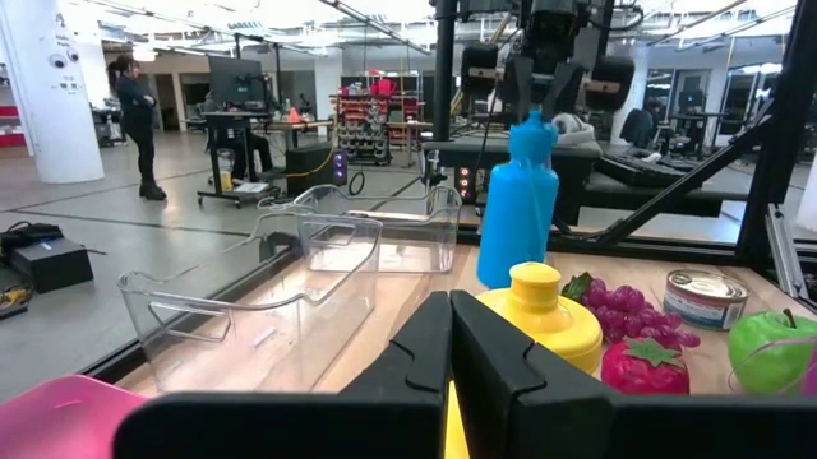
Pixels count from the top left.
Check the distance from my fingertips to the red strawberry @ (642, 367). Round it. 11 inches.
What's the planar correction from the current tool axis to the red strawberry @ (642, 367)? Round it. Right by 7 inches, down by 6 inches.
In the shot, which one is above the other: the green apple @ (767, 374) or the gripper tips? The gripper tips.
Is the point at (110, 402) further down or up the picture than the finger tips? Down.
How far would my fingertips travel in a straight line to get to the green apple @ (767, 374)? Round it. 15 inches.
